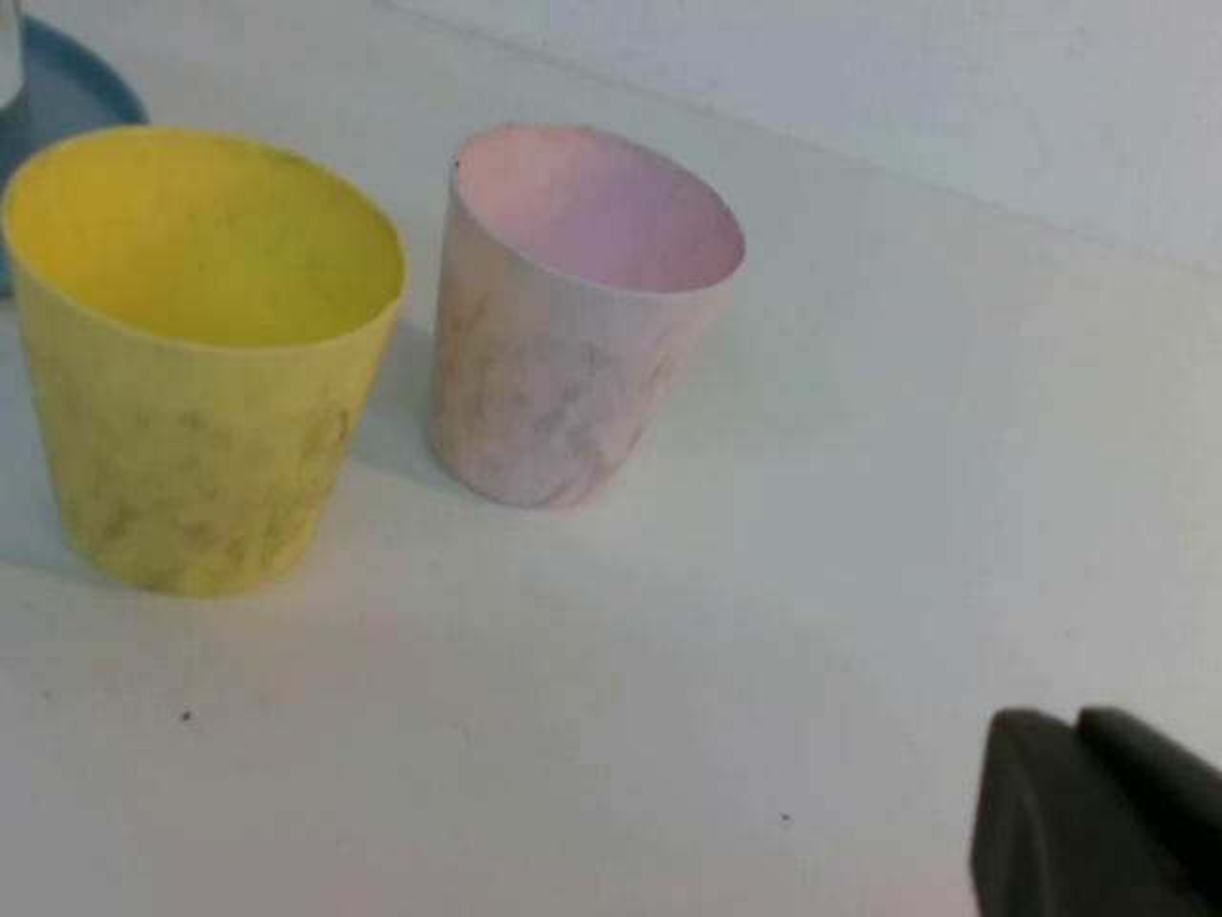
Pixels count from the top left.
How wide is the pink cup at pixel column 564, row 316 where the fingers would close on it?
Measured across, the pink cup at pixel column 564, row 316 comes to 8.0 cm.
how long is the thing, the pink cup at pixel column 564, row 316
The physical length of the pink cup at pixel column 564, row 316 comes to roughly 12.0 cm.
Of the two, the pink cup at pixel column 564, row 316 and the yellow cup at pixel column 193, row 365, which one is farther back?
Of the pink cup at pixel column 564, row 316 and the yellow cup at pixel column 193, row 365, the one sitting further away is the pink cup.
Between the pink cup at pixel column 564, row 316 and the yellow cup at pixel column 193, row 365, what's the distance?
Measured point to point, the pink cup at pixel column 564, row 316 and the yellow cup at pixel column 193, row 365 are 10.4 cm apart.
